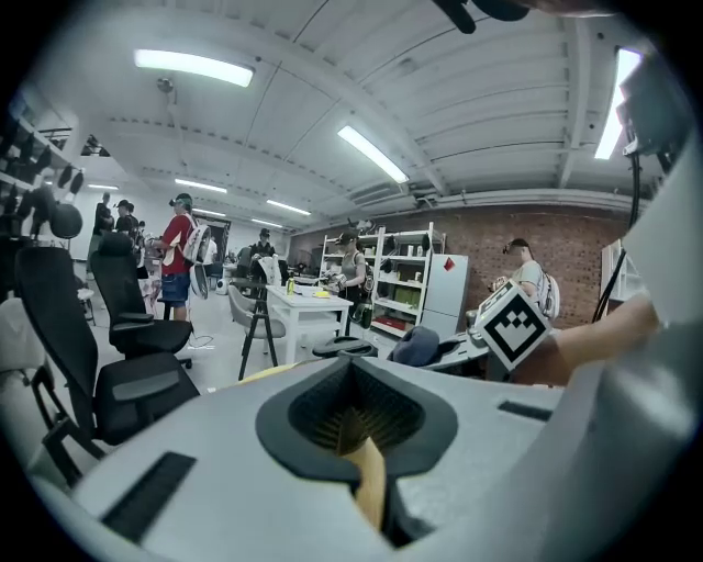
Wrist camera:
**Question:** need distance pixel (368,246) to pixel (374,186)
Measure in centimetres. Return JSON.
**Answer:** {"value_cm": 138}

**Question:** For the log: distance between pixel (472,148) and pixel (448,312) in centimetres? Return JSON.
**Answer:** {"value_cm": 231}

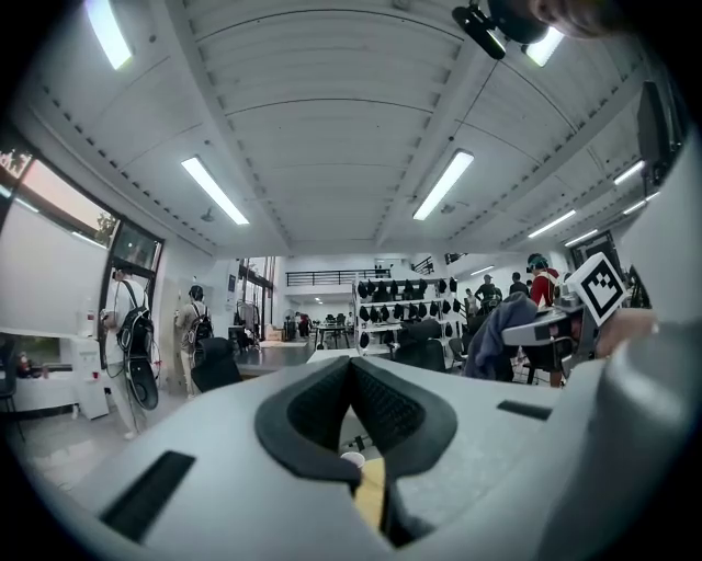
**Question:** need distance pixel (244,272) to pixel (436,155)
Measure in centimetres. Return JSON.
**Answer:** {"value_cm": 606}

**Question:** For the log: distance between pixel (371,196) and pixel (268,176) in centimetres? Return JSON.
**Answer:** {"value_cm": 148}

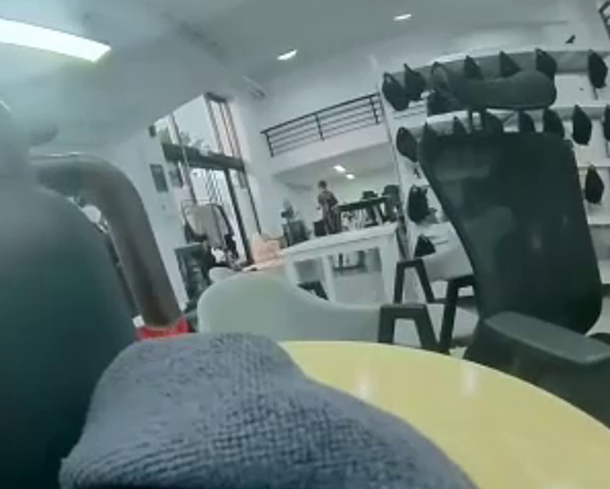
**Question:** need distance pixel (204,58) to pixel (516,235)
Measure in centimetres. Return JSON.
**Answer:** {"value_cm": 342}

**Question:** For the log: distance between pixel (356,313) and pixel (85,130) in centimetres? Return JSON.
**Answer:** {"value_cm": 448}

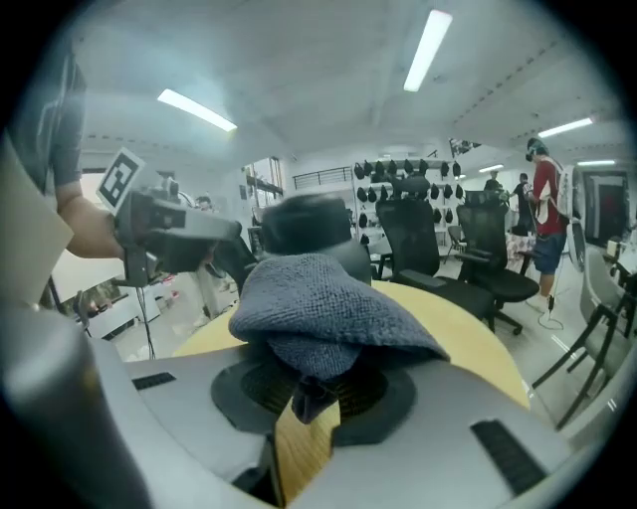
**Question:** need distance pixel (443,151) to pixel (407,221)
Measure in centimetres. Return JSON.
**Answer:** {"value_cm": 337}

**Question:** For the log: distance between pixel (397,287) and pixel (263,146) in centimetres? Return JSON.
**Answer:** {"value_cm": 402}

